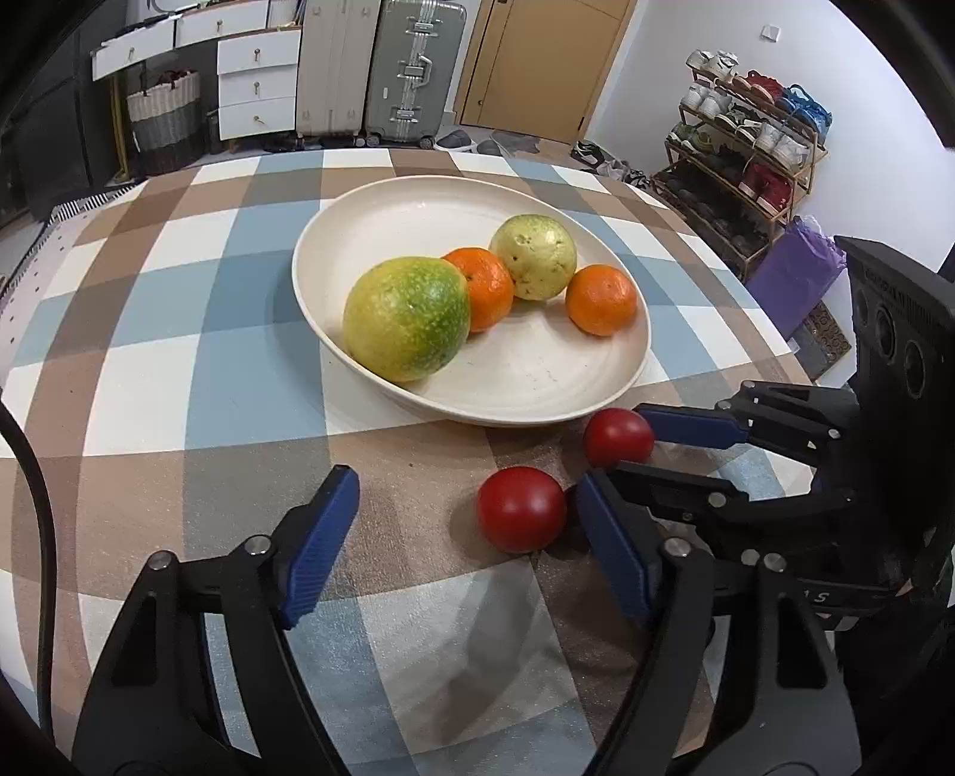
Q: what's the camera-frame offset from the green-yellow fruit at (406, 324) to the cream plate at (535, 370) (left/right, up/down, forward/back)? In cm, please. Count right and down and forward as positive.
A: [5.5, 1.5, 5.9]
Q: Is the green-yellow fruit at (406, 324) less than 3.3 centimeters in width? (Y/N)
A: N
